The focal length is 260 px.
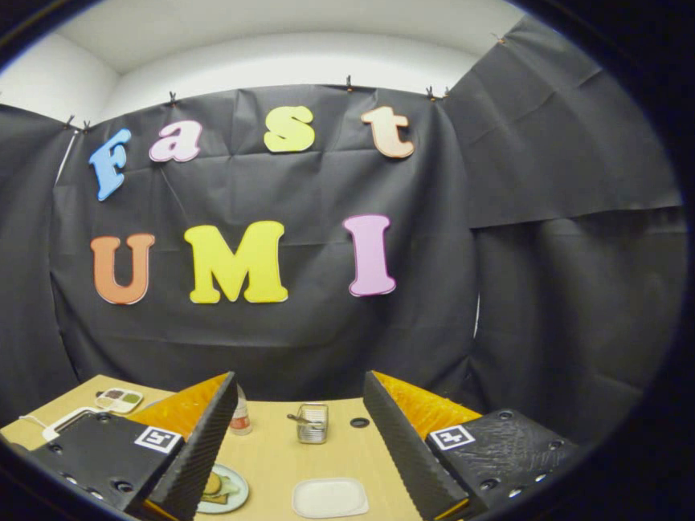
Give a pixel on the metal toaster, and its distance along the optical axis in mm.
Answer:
(318, 424), 516 mm

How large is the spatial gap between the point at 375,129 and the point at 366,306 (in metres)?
0.771

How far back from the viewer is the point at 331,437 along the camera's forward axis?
52.5 centimetres

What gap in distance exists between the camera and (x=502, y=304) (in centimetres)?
78.2

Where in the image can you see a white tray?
[329,497]

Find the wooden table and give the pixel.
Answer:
(271, 467)

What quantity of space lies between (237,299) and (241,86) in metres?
1.045

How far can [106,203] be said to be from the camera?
0.683m

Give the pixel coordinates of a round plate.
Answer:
(243, 494)

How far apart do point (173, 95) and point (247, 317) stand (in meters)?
1.195

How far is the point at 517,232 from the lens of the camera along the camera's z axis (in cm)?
71.6

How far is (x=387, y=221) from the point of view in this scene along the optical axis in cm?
89.9

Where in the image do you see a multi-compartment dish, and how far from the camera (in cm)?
[120,401], 44.8 cm

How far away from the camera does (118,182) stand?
2.289 ft

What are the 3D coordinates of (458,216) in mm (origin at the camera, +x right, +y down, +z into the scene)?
(426, -189, 906)

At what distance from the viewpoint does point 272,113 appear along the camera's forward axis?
0.835 m

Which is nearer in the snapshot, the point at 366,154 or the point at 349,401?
the point at 349,401

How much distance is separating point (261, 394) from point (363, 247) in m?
0.728

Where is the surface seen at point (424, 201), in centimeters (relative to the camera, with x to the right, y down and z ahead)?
(29.4, -24.7, 91.7)

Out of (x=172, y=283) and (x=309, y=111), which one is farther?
(x=309, y=111)

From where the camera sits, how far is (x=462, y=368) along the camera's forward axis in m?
0.915

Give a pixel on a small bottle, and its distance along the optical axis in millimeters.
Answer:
[240, 421], 482 millimeters
